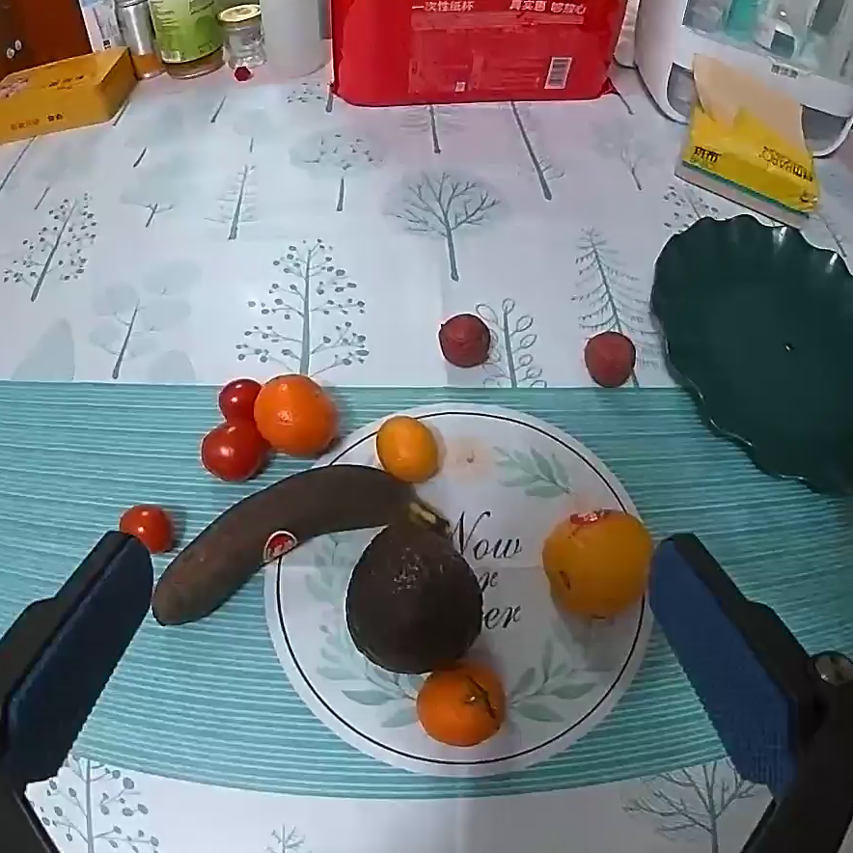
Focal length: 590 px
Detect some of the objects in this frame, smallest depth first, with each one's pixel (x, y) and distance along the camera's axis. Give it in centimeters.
- orange fruit: [463, 704]; 21.9 cm
- dark avocado: [414, 604]; 22.9 cm
- orange fruit: [596, 564]; 24.5 cm
- brown banana: [264, 525]; 27.2 cm
- red tomato: [151, 525]; 27.9 cm
- orange fruit: [293, 414]; 30.0 cm
- red tomato: [233, 452]; 30.1 cm
- orange fruit: [406, 449]; 30.2 cm
- round white placemat: [505, 478]; 31.8 cm
- red tomato: [236, 400]; 32.1 cm
- yellow tissue pack: [744, 144]; 42.6 cm

